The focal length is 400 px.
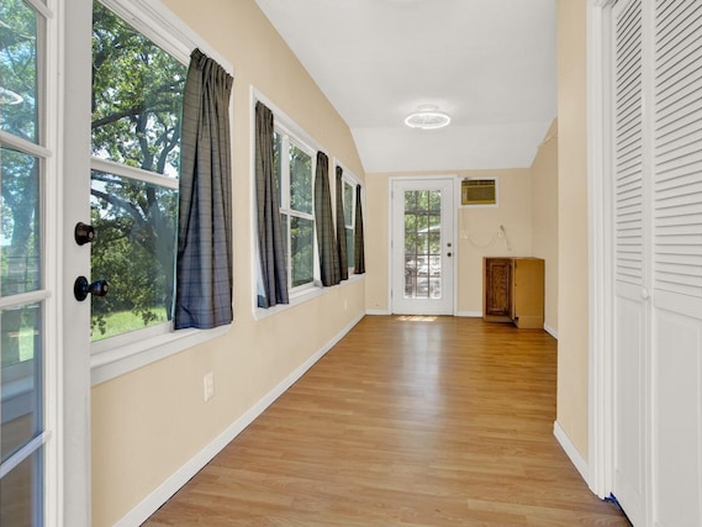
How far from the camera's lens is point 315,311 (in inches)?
145

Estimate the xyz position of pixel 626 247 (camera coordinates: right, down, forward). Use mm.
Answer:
(1051, -61, 1499)

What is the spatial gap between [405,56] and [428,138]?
2.41 m

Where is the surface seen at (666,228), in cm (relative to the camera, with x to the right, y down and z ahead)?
(98, -11, 121)

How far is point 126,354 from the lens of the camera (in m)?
1.46

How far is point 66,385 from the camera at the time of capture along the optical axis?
1.06 m

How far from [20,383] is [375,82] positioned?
3419mm

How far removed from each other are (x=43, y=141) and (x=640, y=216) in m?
1.81

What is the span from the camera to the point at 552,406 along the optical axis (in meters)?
2.57

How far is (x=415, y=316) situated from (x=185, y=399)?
4608 mm

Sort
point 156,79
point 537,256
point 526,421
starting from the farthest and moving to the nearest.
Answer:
point 537,256 → point 526,421 → point 156,79

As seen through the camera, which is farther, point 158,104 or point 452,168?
point 452,168

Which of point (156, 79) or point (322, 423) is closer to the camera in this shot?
point (156, 79)

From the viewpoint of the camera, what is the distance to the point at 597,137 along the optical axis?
5.39ft

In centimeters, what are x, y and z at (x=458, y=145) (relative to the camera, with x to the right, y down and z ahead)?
(149, -164, 549)

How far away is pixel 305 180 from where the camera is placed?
363 cm

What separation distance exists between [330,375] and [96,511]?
2.04m

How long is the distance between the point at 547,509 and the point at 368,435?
0.93 m

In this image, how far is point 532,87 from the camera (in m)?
3.67

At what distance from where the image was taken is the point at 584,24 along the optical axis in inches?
68.8

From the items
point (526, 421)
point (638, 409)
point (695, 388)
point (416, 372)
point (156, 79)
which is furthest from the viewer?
point (416, 372)

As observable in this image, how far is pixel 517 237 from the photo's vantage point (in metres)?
5.90

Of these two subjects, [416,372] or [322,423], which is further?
[416,372]
